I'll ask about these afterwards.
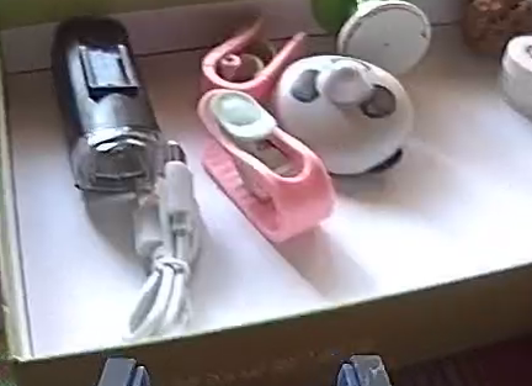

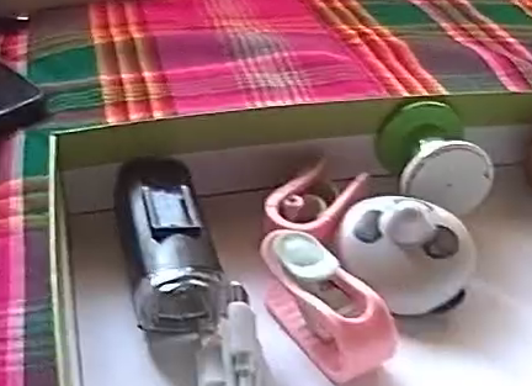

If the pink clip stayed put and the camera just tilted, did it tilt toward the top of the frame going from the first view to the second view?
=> Yes
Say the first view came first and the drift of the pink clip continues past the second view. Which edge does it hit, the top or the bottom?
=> The bottom
